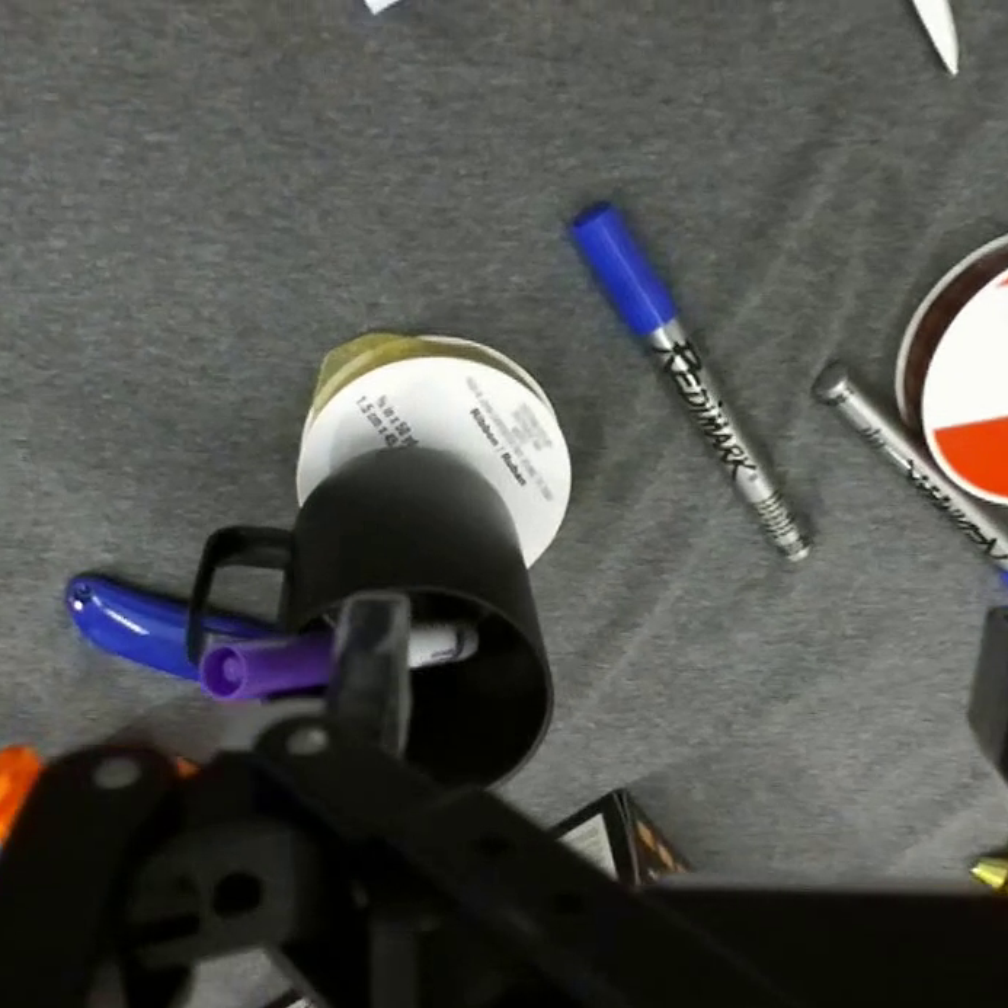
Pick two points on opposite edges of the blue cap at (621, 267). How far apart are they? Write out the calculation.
Real span ≈ 4.9 cm
Endpoints: (586, 210), (658, 328)
Span in the image = √((658 − 586)² + (328 − 210)²) = 138 px
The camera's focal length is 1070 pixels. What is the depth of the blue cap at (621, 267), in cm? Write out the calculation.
Distance = focal length × real span / span in the image = 1070 × 4.9 / 138 = 38.0 cm
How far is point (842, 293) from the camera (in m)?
0.396
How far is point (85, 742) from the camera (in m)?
0.458
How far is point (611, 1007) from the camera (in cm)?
7.2
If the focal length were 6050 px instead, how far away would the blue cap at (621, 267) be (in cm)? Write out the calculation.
Distance = focal length × real span / span in the image = 6050 × 4.9 / 138 = 214.8 cm
